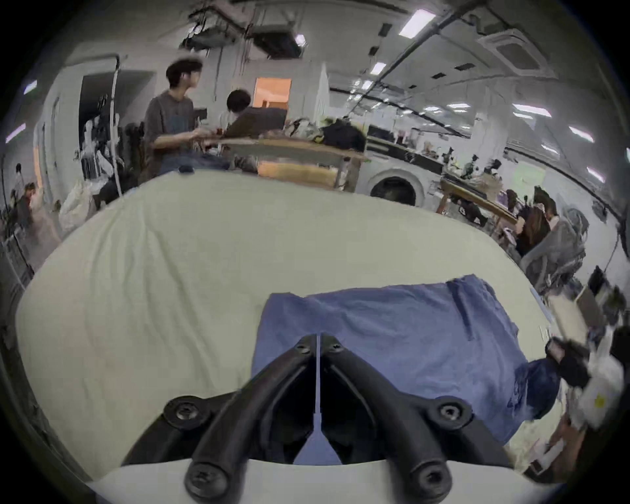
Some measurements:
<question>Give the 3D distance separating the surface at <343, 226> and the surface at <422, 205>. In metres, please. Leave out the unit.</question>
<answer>0.986</answer>
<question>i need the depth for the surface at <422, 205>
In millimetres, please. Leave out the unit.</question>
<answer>1194</answer>
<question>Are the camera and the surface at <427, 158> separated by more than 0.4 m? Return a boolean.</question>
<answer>true</answer>
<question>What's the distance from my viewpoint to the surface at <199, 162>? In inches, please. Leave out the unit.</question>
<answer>35.2</answer>
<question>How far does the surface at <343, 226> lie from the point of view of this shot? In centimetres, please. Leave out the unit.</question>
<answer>55.0</answer>
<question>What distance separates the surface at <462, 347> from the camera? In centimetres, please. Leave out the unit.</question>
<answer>25.3</answer>
